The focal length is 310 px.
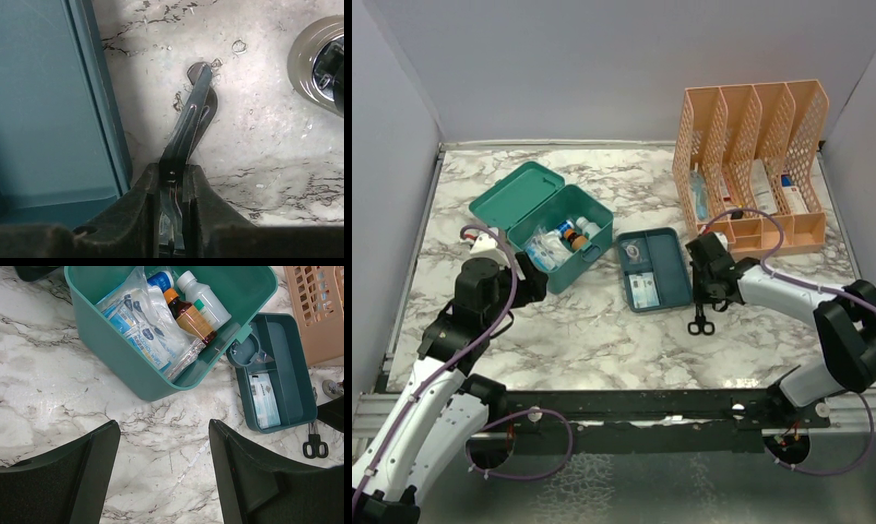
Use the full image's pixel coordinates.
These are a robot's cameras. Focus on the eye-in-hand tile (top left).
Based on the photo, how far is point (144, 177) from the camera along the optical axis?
12.2 centimetres

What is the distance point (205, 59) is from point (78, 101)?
0.06 metres

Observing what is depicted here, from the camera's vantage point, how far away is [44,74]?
13.9 cm

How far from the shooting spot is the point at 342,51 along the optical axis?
4.44 inches

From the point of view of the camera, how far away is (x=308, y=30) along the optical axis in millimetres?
122

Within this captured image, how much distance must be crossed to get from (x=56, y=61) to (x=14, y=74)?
2.1cm

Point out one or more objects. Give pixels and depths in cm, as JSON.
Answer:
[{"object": "tray", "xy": [24, 76], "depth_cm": 14.1}]

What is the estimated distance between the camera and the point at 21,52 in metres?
0.14

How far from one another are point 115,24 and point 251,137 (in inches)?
3.07

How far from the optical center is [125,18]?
0.13m

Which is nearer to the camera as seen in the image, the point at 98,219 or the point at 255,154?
the point at 98,219

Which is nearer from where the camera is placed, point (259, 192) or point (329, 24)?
point (329, 24)

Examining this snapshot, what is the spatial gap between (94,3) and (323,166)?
0.13 meters

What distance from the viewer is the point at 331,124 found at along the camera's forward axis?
0.14 m

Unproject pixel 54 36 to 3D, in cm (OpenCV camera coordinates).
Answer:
(-5.0, -3.9, 13.3)

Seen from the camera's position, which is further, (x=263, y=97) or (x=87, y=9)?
(x=263, y=97)

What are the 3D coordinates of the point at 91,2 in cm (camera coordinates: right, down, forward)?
(-3.3, -5.2, 12.7)

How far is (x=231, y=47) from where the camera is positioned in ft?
0.42
